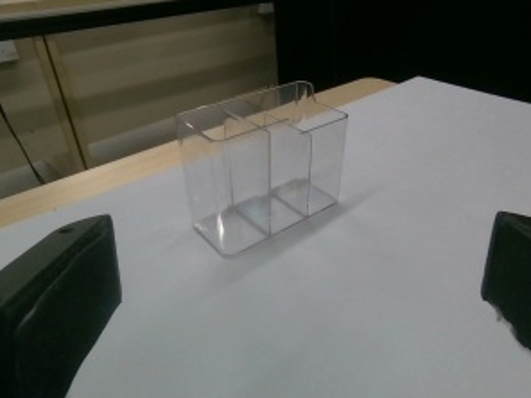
Let's figure out how wide the organizer is. Reply in plain English.
=> Measured across, the organizer comes to 5.2 inches.
Can you tell how far the organizer is from the camera? Reply in plain English.
=> Along the camera's viewing axis, the organizer is 10.4 inches out.
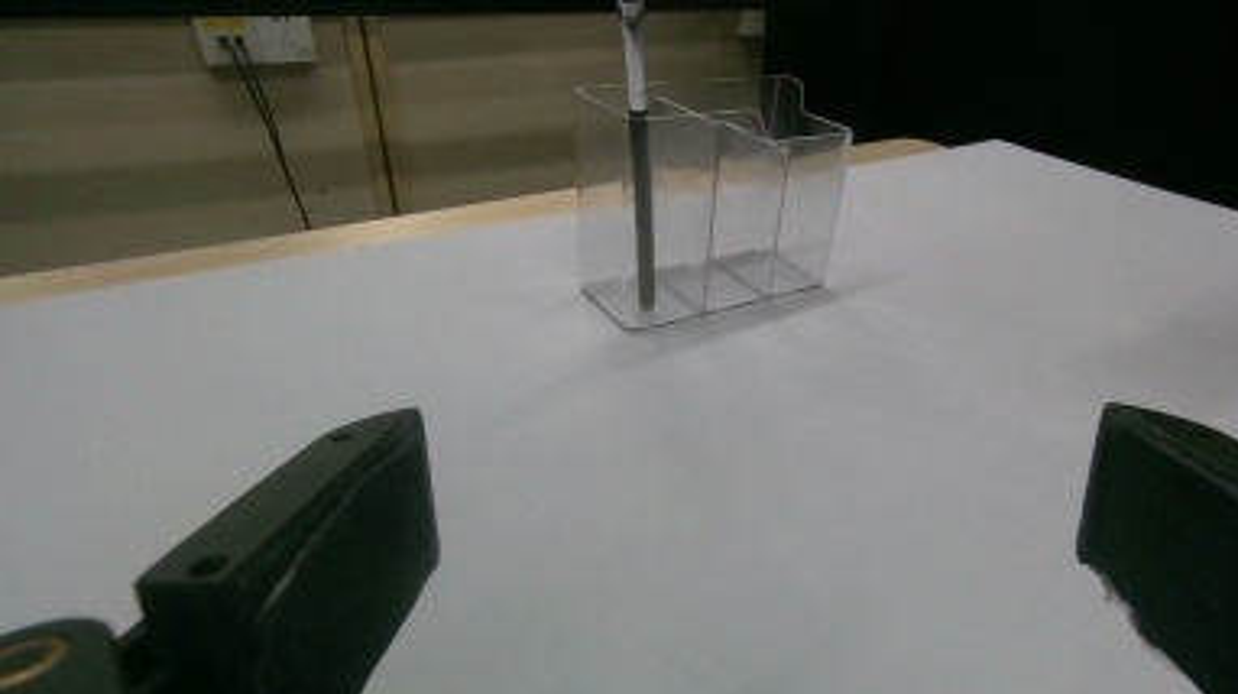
Can you tell how far the organizer is from the camera? Reply in plain English.
=> Along the camera's viewing axis, the organizer is 12.5 inches out.
